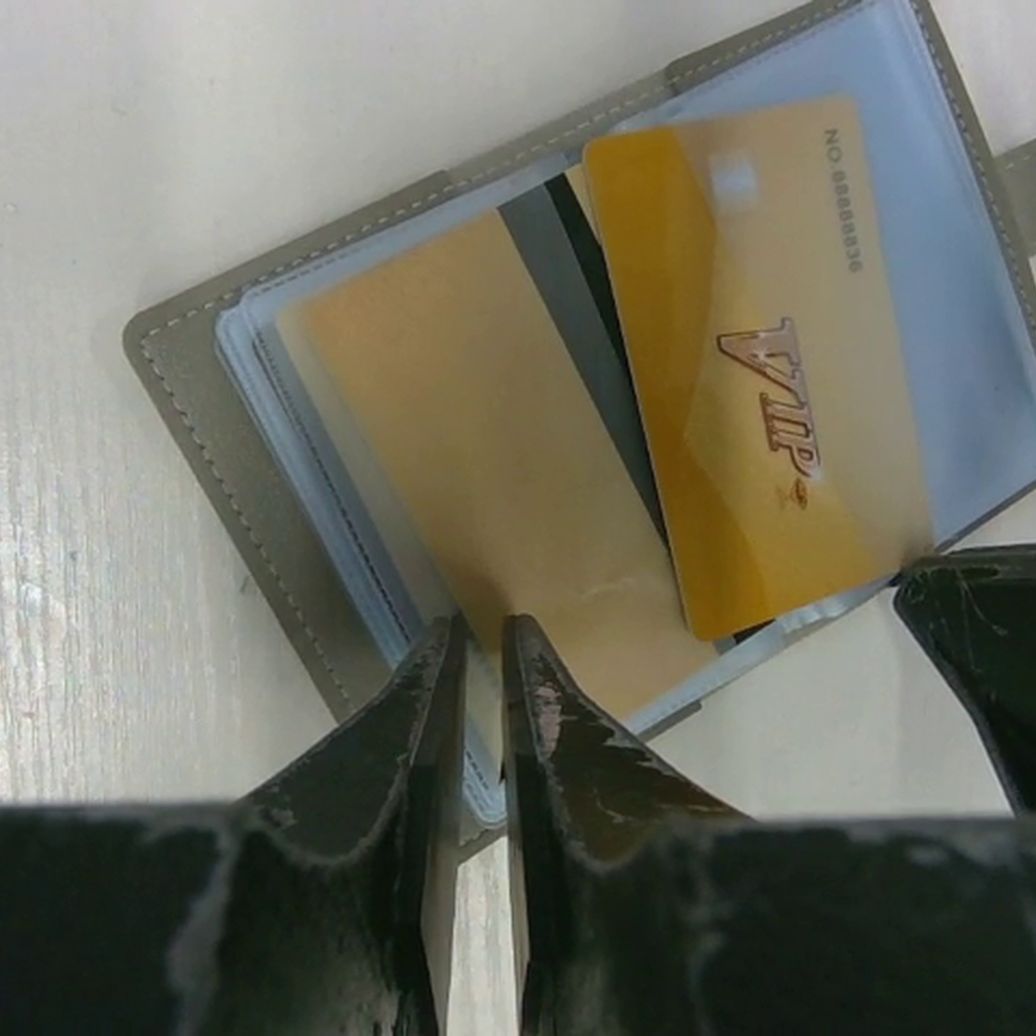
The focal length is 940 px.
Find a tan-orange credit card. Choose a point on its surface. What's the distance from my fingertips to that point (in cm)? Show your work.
Where the fingertips would meet: pixel (481, 637), depth ≈ 14.9 cm
Tan-orange credit card: pixel (730, 199), depth ≈ 15.4 cm
Forward = object depth − fingertip depth = 15.4 − 14.9 = 0.5 cm
Right of the fingertips ≈ 4.1 cm
Down from the fingertips ≈ -7.2 cm
Straight-line distance = √(forward² + right² + down²) = √(0.5² + 4.1² + (-7.2)²) = 8.3 cm
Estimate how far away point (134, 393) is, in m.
0.14
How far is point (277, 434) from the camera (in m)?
0.14
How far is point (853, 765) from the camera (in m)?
0.18
